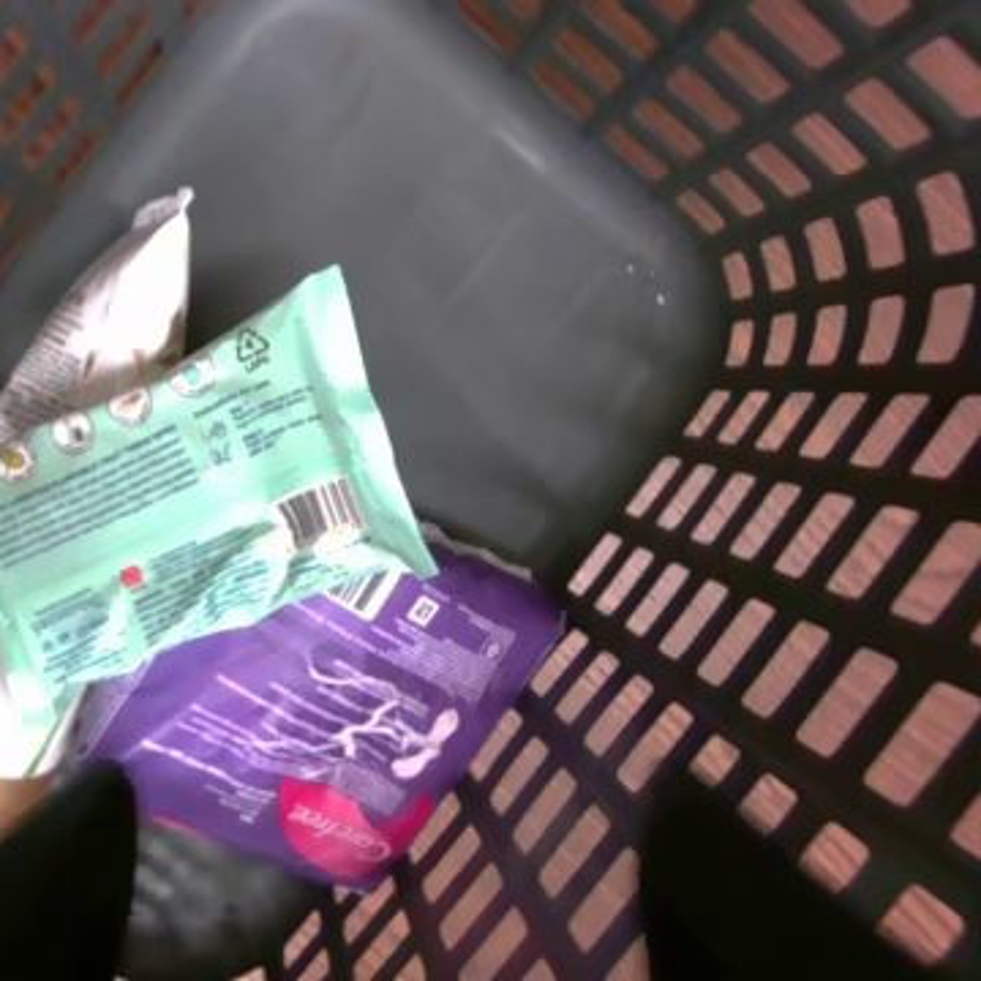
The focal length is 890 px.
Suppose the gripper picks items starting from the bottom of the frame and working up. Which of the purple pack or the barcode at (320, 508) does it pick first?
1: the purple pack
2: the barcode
1
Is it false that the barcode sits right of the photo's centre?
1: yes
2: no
1
